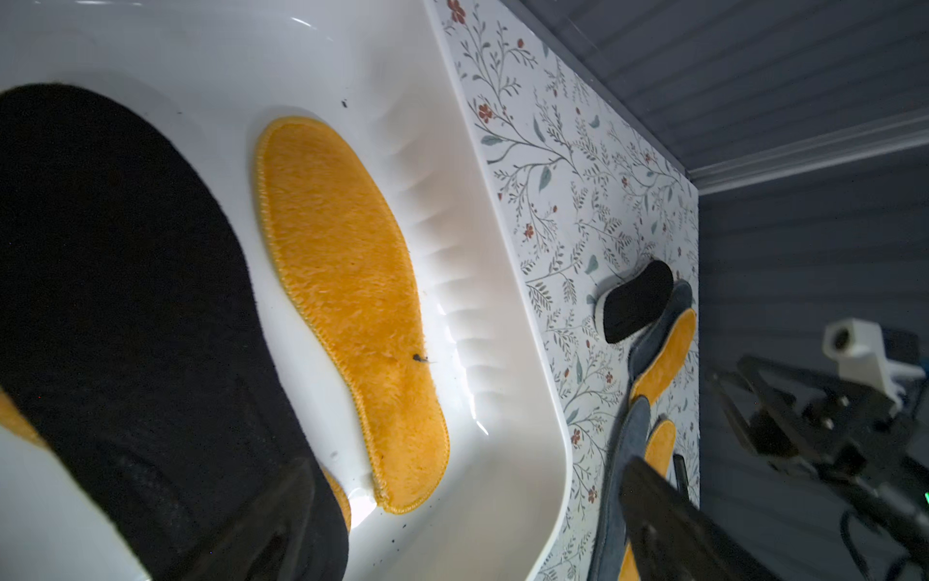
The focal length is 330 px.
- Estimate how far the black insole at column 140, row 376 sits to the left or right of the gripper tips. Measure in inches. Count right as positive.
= -5
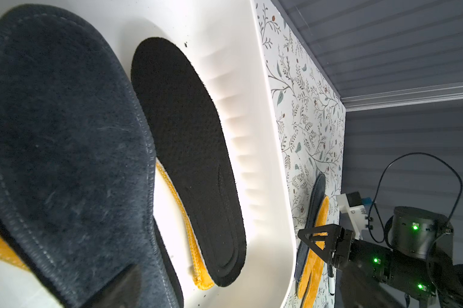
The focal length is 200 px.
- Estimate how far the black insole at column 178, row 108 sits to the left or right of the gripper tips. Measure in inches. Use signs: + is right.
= -2
